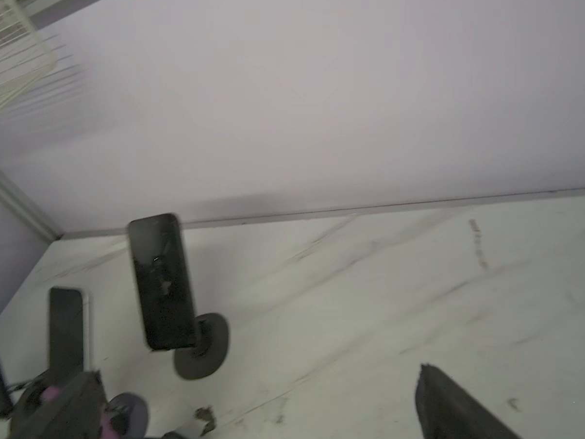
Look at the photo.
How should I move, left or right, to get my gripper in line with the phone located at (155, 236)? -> left
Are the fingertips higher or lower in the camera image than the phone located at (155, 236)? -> lower
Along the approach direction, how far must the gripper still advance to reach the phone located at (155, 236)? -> about 262 millimeters
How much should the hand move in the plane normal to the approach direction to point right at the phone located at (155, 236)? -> left: 112 millimeters and down: 122 millimeters
